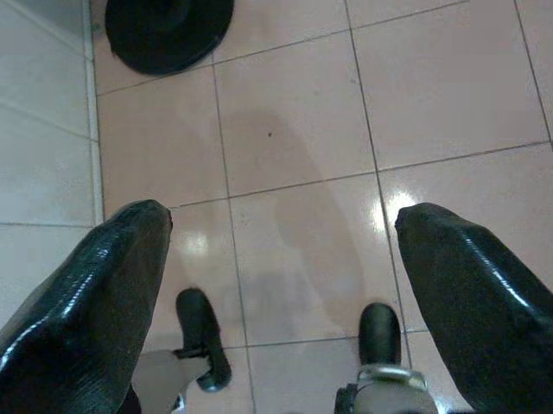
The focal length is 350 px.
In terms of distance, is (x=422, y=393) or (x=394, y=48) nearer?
(x=422, y=393)

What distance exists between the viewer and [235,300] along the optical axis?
2.263 feet

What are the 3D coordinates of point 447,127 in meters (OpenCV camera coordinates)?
(0.307, -0.137, 0.633)

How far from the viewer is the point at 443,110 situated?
0.64 m

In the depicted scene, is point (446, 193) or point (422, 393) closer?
point (422, 393)

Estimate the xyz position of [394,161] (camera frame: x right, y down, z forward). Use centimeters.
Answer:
(21.5, -7.6, 64.4)

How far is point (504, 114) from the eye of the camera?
61.7cm

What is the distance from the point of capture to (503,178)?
1.984ft

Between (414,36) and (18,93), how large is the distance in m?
0.73

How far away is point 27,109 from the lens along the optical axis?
632 millimetres

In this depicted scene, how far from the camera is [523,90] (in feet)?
2.02

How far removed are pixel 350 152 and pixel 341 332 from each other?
1.094 ft

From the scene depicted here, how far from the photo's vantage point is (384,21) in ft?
2.23

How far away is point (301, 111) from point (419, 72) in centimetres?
23.0

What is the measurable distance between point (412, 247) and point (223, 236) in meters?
0.62

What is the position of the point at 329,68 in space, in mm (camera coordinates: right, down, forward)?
(103, -266, 692)

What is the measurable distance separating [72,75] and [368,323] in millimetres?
793

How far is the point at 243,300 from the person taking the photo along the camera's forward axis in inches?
26.98

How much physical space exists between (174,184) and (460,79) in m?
0.59

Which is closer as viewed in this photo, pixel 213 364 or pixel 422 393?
pixel 422 393

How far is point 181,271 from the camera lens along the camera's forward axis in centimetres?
72.7
